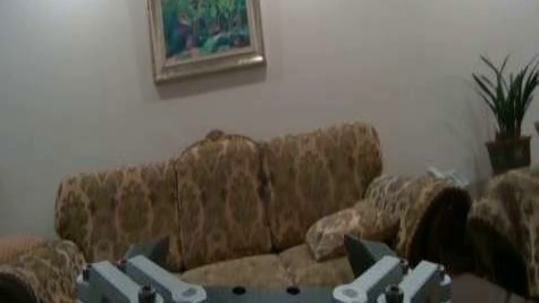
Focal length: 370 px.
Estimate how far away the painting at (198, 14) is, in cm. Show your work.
Actual span ≈ 77.6 cm
Edges: (150, 19), (258, 8)
Span in the image = √((258 - 150)² + (19 - 8)²) = 109 px
Distance from the camera = focal length · actual span / span in the image = 370 · 77.6 / 109 = 263.4 cm
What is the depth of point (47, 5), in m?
2.607
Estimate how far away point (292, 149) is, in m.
2.322
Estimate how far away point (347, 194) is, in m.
2.239
